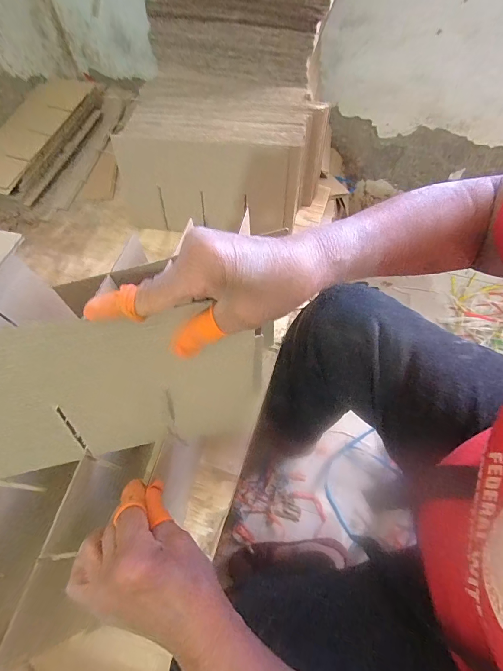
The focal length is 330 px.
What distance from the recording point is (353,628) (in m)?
0.480

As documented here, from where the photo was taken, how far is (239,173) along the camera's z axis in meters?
0.587

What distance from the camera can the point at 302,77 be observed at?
61.5cm

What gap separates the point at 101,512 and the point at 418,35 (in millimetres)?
997

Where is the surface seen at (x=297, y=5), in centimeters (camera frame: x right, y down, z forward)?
(7.4, -52.7, 52.2)

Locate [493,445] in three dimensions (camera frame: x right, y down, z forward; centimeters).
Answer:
(20.3, 9.2, 27.3)

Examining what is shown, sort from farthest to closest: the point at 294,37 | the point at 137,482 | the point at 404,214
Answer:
1. the point at 294,37
2. the point at 137,482
3. the point at 404,214

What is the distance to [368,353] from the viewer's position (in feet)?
1.327

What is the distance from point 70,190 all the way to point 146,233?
23.3 cm

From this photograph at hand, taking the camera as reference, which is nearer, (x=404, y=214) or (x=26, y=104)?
(x=404, y=214)

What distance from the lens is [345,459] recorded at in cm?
79.2

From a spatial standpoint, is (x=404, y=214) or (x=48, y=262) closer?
(x=404, y=214)

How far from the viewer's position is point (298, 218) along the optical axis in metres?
0.700

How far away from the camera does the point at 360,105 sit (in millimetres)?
799

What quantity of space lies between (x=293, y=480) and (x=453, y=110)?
0.951 m

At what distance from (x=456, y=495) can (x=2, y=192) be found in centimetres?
90.6

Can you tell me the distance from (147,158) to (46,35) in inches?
20.70

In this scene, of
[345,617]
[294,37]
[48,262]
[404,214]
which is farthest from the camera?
[48,262]

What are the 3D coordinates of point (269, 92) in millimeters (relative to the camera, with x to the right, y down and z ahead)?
(33, -455, 612)

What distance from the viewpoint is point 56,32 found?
78.1cm

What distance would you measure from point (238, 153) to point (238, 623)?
1.995ft

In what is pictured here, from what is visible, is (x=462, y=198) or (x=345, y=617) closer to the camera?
(x=462, y=198)

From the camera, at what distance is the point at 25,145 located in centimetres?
70.8
